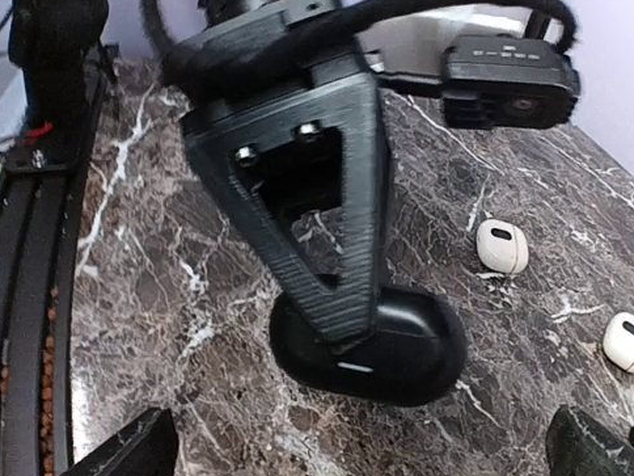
What's the sideways correction so the jaws line up with the black roundish earbud near (409, 362)?
right by 1.4 centimeters
Robot, how far forward along the gripper's axis is the black roundish earbud near (409, 362) from your fingertips?
about 3.4 centimeters
